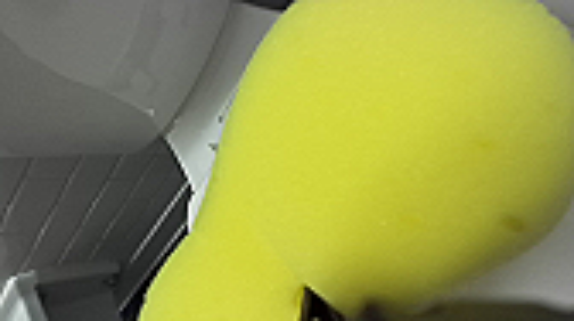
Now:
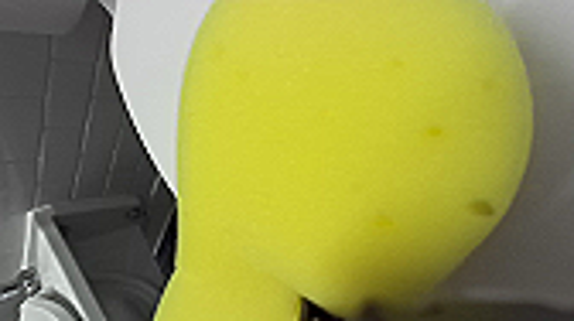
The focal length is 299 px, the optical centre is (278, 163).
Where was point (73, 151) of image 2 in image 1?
[74, 223]
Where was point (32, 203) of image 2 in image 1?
[18, 268]
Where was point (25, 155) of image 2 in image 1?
[29, 227]
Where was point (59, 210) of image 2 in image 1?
[42, 277]
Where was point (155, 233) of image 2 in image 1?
[123, 295]
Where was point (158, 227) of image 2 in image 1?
[129, 289]
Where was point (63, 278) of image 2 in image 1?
out of view
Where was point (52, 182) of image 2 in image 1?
[44, 250]
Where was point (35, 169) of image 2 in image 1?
[34, 239]
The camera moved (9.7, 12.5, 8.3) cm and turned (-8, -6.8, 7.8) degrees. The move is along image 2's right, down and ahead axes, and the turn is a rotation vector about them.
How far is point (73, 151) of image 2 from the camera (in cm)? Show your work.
Match in image 1: (74, 223)
Lens distortion: small
With the camera's turn undone = (74, 223) rotated by (8, 6.8, -7.8) degrees = (132, 200)
Disparity in x = 132 − 73 = 59 px
Pixels from centre = 132 − 278 = -146 px
Depth = (focal length × move right − pixels from centre × move ahead) ÷ disparity = (299 × 9.7 − (-146) × 8.3) ÷ 59 = (2900.3 − (-1211.8)) ÷ 59 = 4112.1 ÷ 59 = 69.7 cm
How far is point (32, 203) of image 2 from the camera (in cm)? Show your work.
Match in image 1: (18, 268)
Lens distortion: small
With the camera's turn undone = (18, 268) rotated by (8, 6.8, -7.8) degrees = (95, 244)
Disparity in x = 95 − 32 = 63 px
Pixels from centre = 95 − 278 = -183 px
Depth = (focal length × move right − pixels from centre × move ahead) ÷ disparity = (299 × 9.7 − (-183) × 8.3) ÷ 63 = (2900.3 − (-1518.9)) ÷ 63 = 4419.2 ÷ 63 = 70.1 cm
